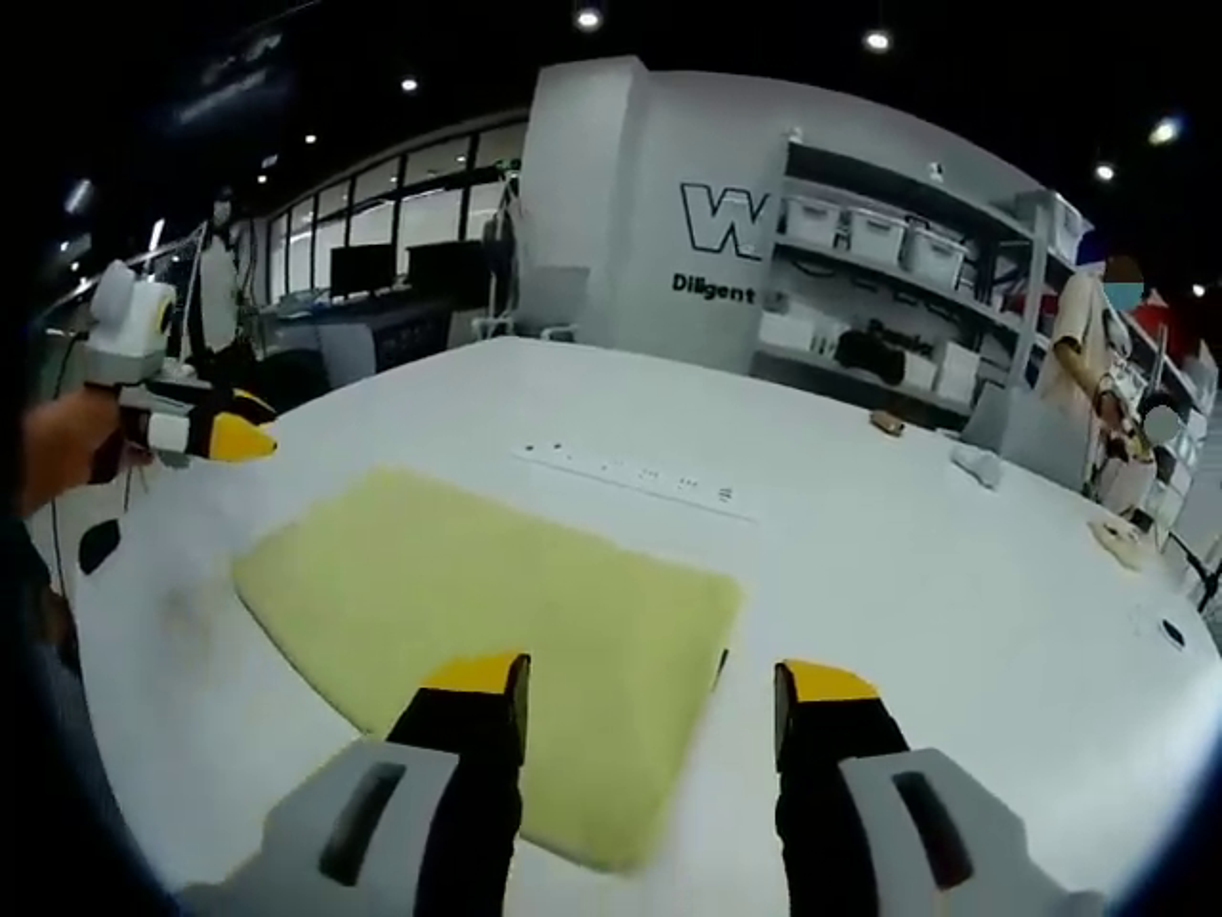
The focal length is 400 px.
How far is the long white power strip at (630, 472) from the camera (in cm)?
44.8
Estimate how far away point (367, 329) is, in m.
1.636
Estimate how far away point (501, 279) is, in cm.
225.6
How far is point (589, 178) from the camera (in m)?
1.915
